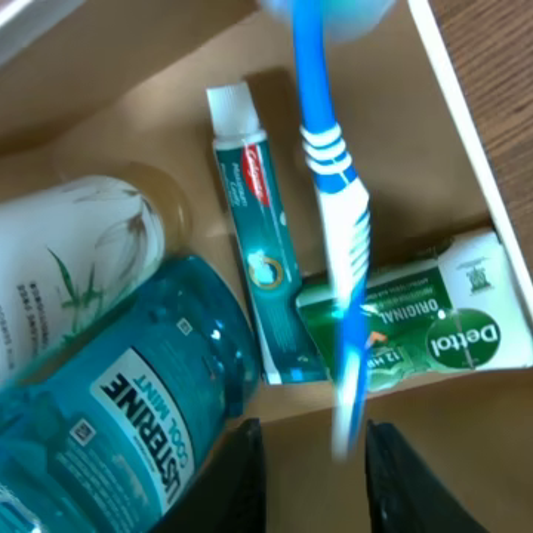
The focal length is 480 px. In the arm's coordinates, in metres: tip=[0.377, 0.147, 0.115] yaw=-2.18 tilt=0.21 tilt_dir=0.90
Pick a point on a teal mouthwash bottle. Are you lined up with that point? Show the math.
Teal mouthwash bottle: at (76, 458)
Where the gripper would land: (390, 232)
Gap right in the image ≈ -0.075 m
Gap up in the image ≈ -0.033 m
Image right, in the arm's axes = (cos(yaw), sin(yaw)) = (cos(-2.18), sin(-2.18)) = (-0.572, -0.820)
Image up, in the arm's axes = (-sin(yaw), cos(yaw)) = (0.820, -0.572)
Move = gap right * image right + gap up * image up = -0.075 * (-0.572, -0.820) + (-0.033) * (0.820, -0.572) = (0.016, 0.080) m
Target = tip + move = (0.377, 0.147) + (0.016, 0.080) = (0.393, 0.227) m
Distance to move = sqrt(0.016^2 + 0.080^2) = 0.082 m
Lined up (within 0.02 m)? 0.082 >= 0.02, so no
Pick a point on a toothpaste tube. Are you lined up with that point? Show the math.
Toothpaste tube: at (293, 364)
Where the gripper would land: (390, 232)
Gap right in the image ≈ -0.041 m
Gap up in the image ≈ -0.064 m
Image right, in the arm's axes = (cos(yaw), sin(yaw)) = (cos(-2.18), sin(-2.18)) = (-0.572, -0.820)
Image up, in the arm's axes = (-sin(yaw), cos(yaw)) = (0.820, -0.572)
Move = gap right * image right + gap up * image up = -0.041 * (-0.572, -0.820) + (-0.064) * (0.820, -0.572) = (-0.029, 0.070) m
Target = tip + move = (0.377, 0.147) + (-0.029, 0.070) = (0.348, 0.217) m
Distance to move = sqrt((-0.029)^2 + 0.070^2) = 0.076 m
Lined up (within 0.02 m)? 0.076 >= 0.02, so no
